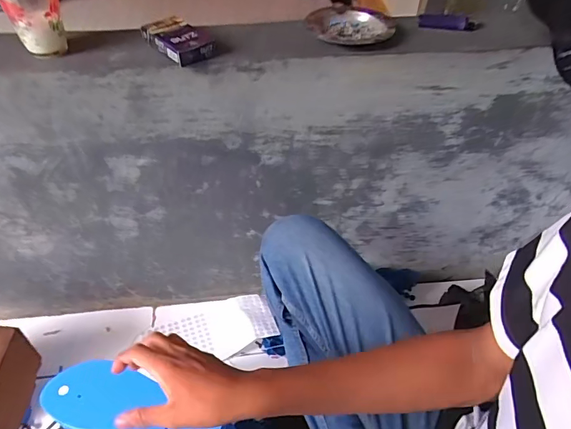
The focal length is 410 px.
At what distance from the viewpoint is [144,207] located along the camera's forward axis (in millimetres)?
684

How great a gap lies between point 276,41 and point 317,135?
5.58 inches

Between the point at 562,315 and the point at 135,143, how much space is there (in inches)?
21.29

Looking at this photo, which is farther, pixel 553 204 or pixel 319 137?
pixel 553 204

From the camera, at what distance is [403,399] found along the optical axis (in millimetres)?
391

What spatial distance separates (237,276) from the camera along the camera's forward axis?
83.6 cm

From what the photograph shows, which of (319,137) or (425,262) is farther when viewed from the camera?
(425,262)

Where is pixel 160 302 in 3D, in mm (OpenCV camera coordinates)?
(-264, 188, 861)

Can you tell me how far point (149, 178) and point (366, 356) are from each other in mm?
426

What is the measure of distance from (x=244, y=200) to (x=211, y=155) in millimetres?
110

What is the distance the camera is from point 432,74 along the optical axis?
57.0cm

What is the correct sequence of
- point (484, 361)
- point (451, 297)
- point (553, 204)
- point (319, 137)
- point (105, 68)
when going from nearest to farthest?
point (484, 361), point (105, 68), point (319, 137), point (553, 204), point (451, 297)

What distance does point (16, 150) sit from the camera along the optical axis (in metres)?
0.585

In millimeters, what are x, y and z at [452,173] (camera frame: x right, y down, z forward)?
(278, -65, 699)

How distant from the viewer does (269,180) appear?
677mm

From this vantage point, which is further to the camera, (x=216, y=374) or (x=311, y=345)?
(x=311, y=345)

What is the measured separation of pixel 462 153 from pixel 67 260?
0.709 metres

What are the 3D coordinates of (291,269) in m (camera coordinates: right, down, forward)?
(0.008, 0.071, 0.518)

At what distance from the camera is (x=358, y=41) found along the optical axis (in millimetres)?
537

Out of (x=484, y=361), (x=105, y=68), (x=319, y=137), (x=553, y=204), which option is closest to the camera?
(x=484, y=361)

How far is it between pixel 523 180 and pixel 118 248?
0.723 m

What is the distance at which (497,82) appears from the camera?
1.930 ft

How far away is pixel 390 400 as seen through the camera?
1.282 ft
